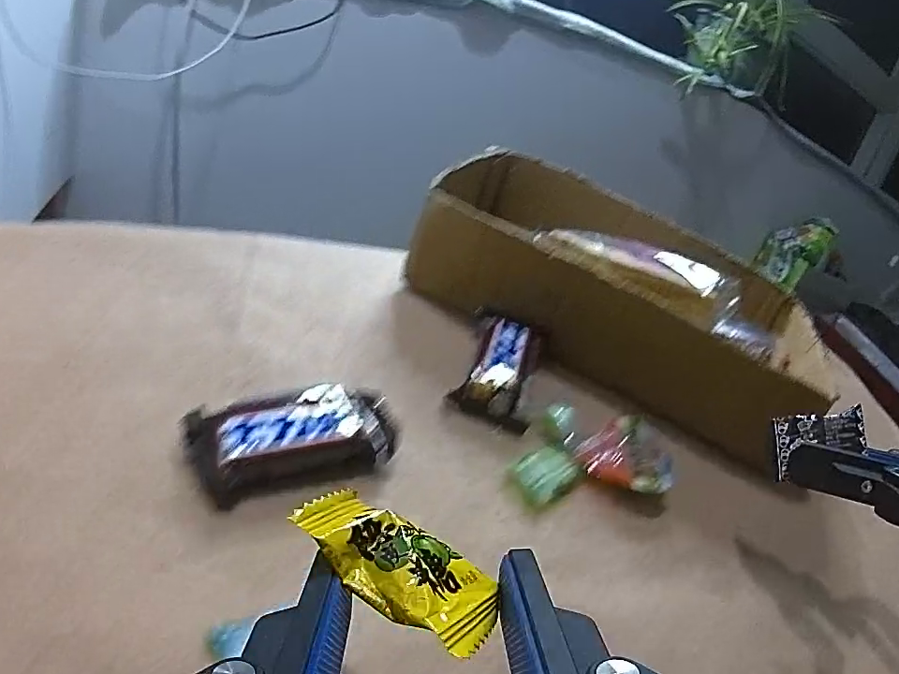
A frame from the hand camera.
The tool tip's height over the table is 5.4 cm.
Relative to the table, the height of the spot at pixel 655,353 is 3.7 cm.
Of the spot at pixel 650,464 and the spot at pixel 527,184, the spot at pixel 650,464 is lower.
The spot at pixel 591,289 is 5.3 cm above the table.
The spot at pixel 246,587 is 0.0 cm above the table.
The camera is 16.4 cm above the table.
